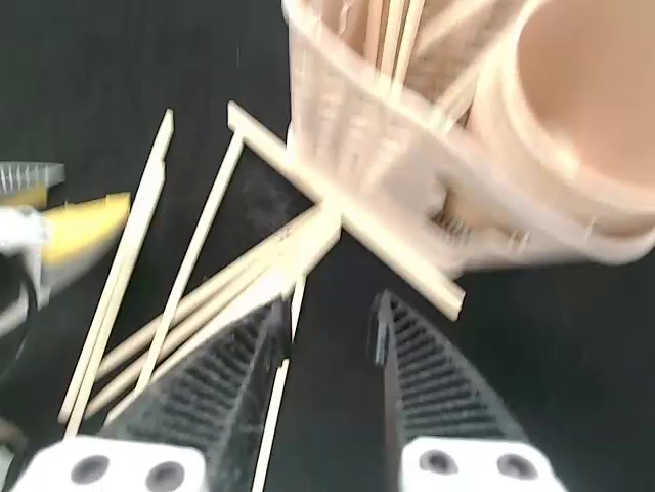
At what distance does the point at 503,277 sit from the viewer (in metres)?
0.304

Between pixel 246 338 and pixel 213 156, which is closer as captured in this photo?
pixel 246 338

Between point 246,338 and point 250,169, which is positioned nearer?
point 246,338

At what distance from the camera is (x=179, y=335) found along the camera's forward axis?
0.284 meters

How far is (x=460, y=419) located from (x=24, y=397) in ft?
0.919

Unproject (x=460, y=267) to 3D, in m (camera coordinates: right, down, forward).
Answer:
(0.087, 0.017, 0.293)

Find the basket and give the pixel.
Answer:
(379, 154)

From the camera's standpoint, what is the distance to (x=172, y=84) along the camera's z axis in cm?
29.7

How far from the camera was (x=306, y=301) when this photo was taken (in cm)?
29.2

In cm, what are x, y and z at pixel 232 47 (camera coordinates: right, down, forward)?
(-5.7, -12.4, 30.2)

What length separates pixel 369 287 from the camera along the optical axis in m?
0.296

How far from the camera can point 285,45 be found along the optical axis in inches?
12.03

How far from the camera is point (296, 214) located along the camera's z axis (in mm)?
295

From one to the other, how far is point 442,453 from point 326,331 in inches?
8.54

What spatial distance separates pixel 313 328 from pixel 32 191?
0.184 m

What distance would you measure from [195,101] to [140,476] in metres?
0.262

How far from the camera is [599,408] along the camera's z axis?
301 mm
